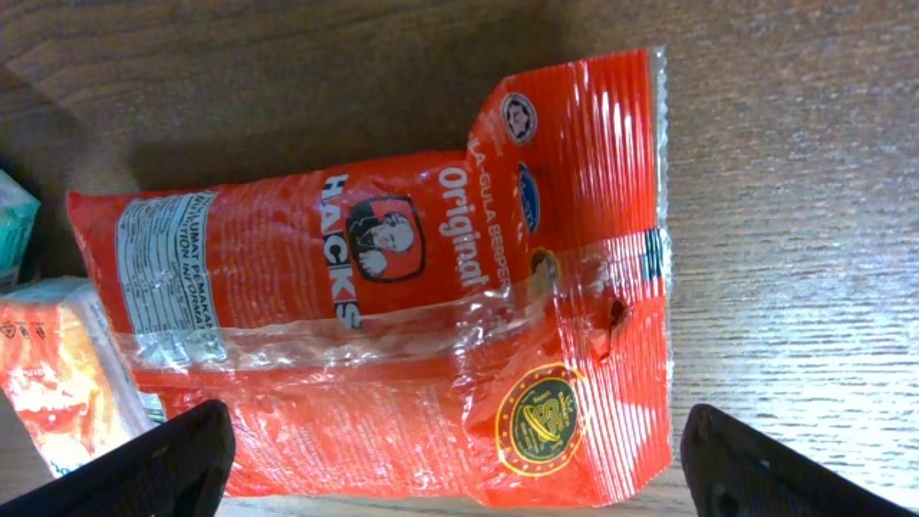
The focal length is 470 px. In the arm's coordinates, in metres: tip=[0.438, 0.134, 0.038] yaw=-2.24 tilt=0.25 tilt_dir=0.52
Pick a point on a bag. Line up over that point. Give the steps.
Bag: pixel (407, 302)
Going straight down, the gripper lands at: (463, 403)
Error right in the picture ≈ -0.012 m
Error up in the picture ≈ 0.022 m
Picture right, in the arm's axes = (cos(yaw), sin(yaw)) = (cos(-2.24), sin(-2.24)) = (-0.620, -0.784)
Picture up, in the arm's axes = (-sin(yaw), cos(yaw)) = (0.784, -0.620)
Move = error right × picture right + error up × picture up = -0.012 × (-0.620, -0.784) + 0.022 × (0.784, -0.620) = (0.025, -0.004) m
Target = tip + move = (0.438, 0.134) + (0.025, -0.004) = (0.463, 0.130) m
Distance to move = √(0.025² + (-0.004)²) = 0.025 m
Lined up before moving (within 0.02 m)? 0.025 ≥ 0.02, so no
